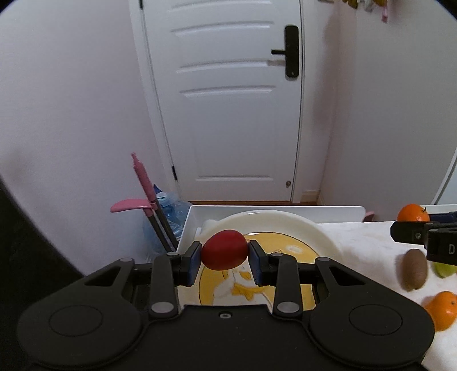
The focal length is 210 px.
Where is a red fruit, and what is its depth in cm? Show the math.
Position in the image: (224, 250)
Opposite edges: (218, 232), (230, 269)
Size in pixels = √((230 − 218)² + (269 − 232)²) = 39 px
Physical size ≈ 2.6 cm
Distance from the camera = focal length × physical size / size in pixels = 210 × 2.6 / 39 = 14.0 cm
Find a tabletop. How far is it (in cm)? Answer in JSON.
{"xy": [363, 243], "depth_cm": 27.0}
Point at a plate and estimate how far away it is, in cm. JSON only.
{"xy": [288, 220], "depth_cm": 28.4}
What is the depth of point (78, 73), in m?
0.499
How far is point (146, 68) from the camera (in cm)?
89.9
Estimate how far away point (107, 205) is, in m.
0.758
